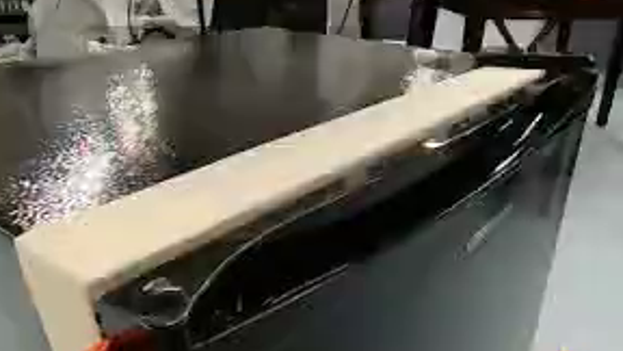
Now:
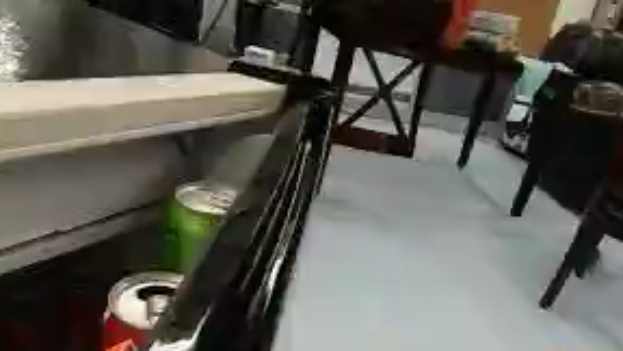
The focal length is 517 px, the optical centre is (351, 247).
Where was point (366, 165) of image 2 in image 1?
hidden
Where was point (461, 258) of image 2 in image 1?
out of view
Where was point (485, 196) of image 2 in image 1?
out of view
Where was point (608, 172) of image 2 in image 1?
out of view
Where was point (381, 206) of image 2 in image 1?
hidden
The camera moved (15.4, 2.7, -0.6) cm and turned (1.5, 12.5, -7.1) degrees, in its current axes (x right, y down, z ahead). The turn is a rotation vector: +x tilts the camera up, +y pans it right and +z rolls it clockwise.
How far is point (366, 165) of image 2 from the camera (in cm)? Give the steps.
In image 1: hidden, so can't triangulate
Depth by eye ≈ 295.4 cm
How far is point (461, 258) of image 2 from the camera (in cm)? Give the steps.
In image 1: out of view, so can't triangulate
Depth by eye ≈ 216.6 cm
